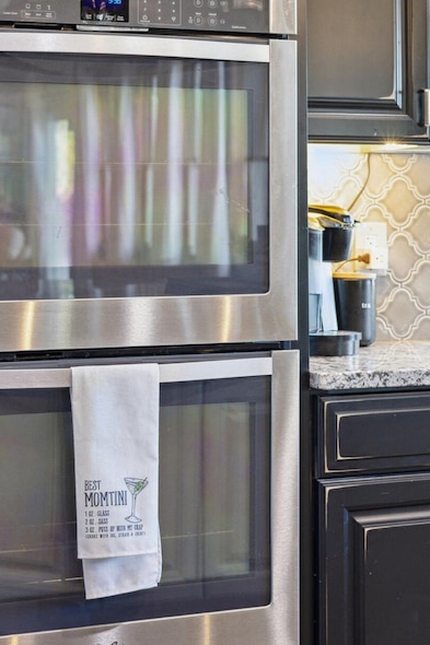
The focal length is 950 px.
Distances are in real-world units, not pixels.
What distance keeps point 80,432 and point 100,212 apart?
414 millimetres

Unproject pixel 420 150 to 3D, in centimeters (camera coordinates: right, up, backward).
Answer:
(52, 44, -237)

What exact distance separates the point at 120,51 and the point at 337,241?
76cm

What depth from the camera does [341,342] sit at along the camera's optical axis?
2226mm

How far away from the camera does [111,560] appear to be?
1.81 metres

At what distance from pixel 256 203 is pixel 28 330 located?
507 mm

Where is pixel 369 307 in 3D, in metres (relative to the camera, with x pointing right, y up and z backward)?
(0.40, 0.04, -2.46)

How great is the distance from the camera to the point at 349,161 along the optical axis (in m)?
2.62

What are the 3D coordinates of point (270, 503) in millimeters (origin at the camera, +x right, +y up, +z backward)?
(112, -361, -1924)

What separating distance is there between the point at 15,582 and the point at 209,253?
720mm

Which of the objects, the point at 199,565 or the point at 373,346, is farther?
the point at 373,346

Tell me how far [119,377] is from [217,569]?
44 cm

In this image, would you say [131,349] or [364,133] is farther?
[364,133]

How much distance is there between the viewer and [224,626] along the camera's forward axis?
6.26 ft

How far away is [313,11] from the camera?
7.16 ft

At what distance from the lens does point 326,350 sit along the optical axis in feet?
7.33

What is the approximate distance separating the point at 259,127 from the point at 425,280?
1023mm

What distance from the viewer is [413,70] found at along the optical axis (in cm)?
226

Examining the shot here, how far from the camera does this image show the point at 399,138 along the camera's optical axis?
89.3 inches

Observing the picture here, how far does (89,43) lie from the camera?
1.77 meters

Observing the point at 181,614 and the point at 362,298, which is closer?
the point at 181,614
